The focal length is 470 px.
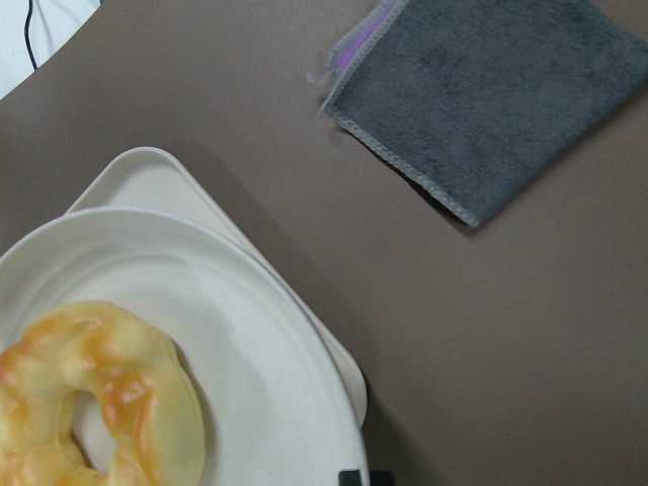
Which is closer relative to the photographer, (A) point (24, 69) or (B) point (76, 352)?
(B) point (76, 352)

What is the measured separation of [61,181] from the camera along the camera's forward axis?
32.3 cm

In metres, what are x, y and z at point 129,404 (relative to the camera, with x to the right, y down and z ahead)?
(-0.069, 0.057, 0.164)

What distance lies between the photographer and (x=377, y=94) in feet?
0.859

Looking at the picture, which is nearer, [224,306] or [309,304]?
[224,306]

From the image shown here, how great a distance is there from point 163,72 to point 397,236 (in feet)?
0.614

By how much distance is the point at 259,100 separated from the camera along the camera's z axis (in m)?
0.289

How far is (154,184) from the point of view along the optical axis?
30.2 cm

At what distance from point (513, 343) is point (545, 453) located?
5.7cm

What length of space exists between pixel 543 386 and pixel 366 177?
14.6 cm

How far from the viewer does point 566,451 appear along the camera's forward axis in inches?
9.41

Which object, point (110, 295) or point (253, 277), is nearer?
point (253, 277)

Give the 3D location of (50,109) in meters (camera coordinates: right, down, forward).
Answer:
(-0.193, -0.093, 0.328)

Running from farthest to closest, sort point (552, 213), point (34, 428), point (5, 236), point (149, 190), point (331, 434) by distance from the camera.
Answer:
point (5, 236)
point (149, 190)
point (552, 213)
point (34, 428)
point (331, 434)

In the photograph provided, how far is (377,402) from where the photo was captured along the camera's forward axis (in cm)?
26.4

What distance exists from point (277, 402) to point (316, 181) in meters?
0.145

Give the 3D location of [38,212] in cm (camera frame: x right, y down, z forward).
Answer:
(-20.0, -2.1, 32.6)

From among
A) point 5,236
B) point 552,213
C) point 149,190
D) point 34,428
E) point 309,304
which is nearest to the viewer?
point 34,428

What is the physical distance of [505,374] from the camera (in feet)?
0.813

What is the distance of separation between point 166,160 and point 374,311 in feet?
0.523

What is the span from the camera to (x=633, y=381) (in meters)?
0.233

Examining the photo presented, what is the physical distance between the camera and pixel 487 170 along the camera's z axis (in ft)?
0.796

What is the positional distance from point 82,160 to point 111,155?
0.077ft
